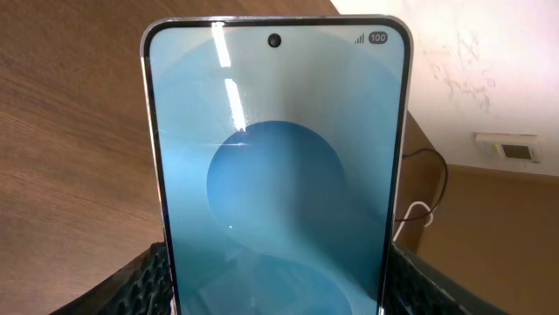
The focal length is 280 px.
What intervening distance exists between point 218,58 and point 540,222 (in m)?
1.03

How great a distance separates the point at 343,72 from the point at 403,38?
1.7cm

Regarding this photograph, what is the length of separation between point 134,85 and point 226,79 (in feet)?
1.05

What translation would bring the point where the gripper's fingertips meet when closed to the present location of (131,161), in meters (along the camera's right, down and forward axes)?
(-0.185, -0.029, 0.258)

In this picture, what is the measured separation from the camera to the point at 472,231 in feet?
2.84

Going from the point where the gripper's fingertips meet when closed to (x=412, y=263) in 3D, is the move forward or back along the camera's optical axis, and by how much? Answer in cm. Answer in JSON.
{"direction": "back", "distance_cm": 1.8}

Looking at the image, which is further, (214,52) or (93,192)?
(93,192)

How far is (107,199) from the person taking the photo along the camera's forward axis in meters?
0.34

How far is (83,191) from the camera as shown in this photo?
0.32 metres

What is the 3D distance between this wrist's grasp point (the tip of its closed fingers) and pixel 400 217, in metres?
0.83

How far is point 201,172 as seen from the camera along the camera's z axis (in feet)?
0.28

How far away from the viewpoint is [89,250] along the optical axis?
1.100ft

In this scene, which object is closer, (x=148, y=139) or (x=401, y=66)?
(x=401, y=66)

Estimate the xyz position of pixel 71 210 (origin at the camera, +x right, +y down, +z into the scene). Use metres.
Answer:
(-0.238, 0.060, 0.319)

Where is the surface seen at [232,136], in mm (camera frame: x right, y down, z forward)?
(-14, -6, 82)

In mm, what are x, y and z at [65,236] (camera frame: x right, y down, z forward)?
(-244, 89, 319)

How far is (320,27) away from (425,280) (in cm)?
7.0

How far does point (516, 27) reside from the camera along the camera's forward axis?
1.447ft

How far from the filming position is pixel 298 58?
3.00 inches

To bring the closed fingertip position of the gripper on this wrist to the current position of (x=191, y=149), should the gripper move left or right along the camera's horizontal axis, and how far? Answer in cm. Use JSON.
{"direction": "left", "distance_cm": 2.5}

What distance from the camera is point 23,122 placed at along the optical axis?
0.28 meters

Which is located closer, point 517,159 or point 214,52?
point 214,52

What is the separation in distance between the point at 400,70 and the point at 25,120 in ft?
1.18

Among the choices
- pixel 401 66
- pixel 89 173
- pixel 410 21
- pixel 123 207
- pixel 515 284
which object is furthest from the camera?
pixel 515 284

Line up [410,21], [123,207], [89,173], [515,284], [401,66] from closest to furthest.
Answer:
1. [401,66]
2. [89,173]
3. [123,207]
4. [410,21]
5. [515,284]

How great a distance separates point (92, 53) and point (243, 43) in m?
0.32

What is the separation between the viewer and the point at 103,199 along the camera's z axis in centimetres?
33.9
